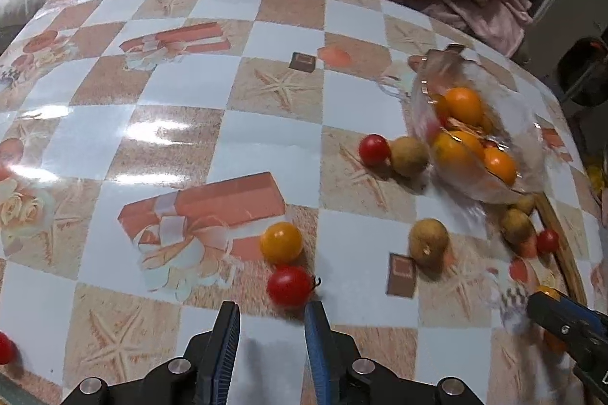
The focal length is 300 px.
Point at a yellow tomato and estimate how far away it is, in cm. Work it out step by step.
Position in the image: (282, 242)
Opposite edges: (260, 251), (302, 237)
Size in the image = √((302 - 260)² + (251 - 237)²) = 44 px
Actual size ≈ 2.2 cm
Distance = focal length × actual size / size in the image = 300 × 2.2 / 44 = 15.0 cm
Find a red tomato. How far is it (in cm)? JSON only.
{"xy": [289, 285], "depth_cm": 13.6}
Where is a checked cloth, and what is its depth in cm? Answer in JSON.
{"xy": [172, 130], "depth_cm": 17.8}
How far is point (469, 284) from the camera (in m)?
0.163
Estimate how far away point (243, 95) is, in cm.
19.2
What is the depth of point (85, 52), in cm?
20.2
